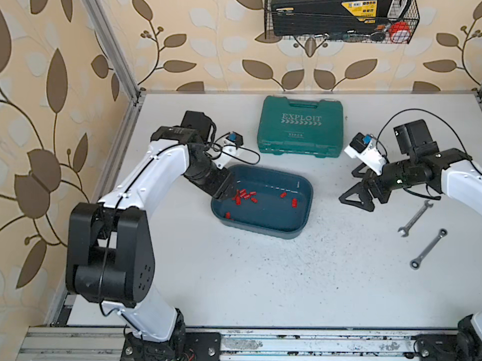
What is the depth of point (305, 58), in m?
1.155
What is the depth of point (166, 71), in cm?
121.2
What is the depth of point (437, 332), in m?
0.784
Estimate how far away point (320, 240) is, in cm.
91.3
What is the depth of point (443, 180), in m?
0.632
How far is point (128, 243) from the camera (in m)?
0.458
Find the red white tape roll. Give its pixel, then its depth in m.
(400, 30), 0.880 m
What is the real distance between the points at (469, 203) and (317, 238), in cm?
41.8
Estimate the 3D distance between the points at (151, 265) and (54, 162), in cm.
53.8
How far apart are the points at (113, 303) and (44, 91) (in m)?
0.558
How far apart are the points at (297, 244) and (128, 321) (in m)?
0.436
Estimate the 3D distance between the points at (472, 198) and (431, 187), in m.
0.090
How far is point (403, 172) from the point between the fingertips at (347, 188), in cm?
15.4
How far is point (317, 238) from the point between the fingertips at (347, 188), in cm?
15.9
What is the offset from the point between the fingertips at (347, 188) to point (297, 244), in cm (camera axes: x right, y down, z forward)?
-11.4, 14.6, 4.9
